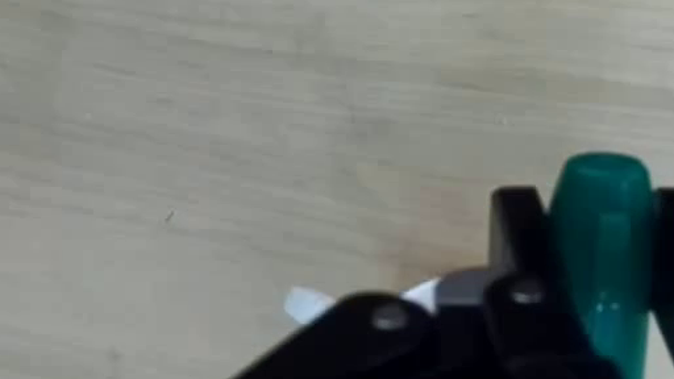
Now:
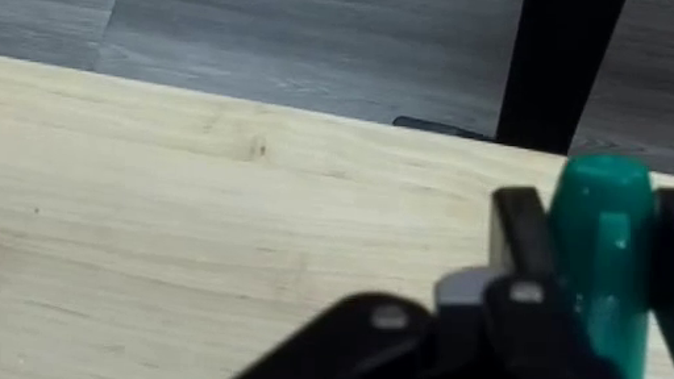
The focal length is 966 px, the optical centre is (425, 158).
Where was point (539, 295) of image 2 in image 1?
on the gripper
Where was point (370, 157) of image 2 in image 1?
out of view
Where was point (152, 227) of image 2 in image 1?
out of view
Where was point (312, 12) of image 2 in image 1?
out of view
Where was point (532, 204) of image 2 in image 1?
on the gripper
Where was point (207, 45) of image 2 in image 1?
out of view
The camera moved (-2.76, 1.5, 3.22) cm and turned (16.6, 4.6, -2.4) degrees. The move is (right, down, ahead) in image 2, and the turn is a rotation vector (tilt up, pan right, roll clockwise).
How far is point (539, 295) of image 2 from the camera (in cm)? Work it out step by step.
Match in image 1: it moves with the camera, so can't triangulate
Depth ≈ 12.7 cm
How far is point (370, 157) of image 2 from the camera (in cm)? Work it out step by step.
Match in image 1: out of view, so can't triangulate
Depth ≈ 35.2 cm
